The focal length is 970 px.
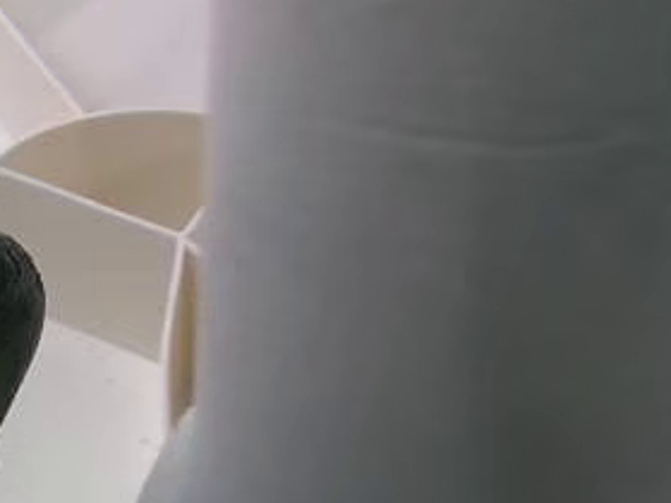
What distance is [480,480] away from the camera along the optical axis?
6.0 cm

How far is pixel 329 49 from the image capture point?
51 mm

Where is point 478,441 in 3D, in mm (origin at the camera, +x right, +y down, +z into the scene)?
(8, 11, 59)

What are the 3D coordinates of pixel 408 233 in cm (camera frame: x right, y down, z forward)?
(0.4, -0.1, 5.4)

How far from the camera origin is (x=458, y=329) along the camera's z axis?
2.18 inches

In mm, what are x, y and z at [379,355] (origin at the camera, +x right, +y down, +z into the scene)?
(2, 6, 57)

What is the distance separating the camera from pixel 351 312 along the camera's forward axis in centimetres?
5.7

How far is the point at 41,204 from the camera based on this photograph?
0.131 meters

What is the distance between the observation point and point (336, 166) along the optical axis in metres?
0.054

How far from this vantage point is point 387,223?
5.4 cm

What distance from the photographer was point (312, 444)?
0.063m

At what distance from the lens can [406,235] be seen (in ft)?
0.177
